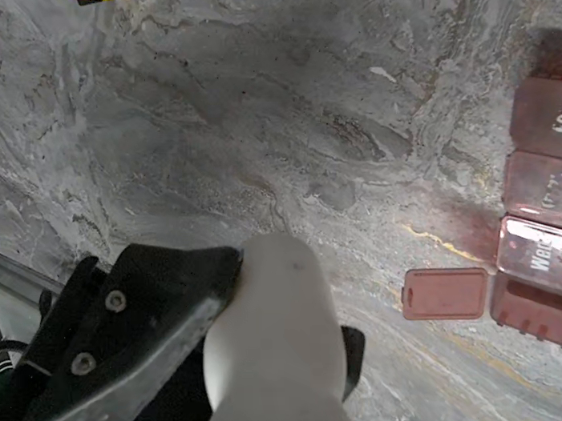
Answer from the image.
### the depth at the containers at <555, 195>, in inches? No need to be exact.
9 in

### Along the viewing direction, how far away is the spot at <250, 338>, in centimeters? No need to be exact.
12 cm

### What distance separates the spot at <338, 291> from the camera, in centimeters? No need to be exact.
35 cm

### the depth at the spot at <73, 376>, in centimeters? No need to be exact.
16 cm

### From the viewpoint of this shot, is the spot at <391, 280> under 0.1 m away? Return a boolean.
false

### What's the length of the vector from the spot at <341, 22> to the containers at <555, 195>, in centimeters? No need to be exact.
13 cm

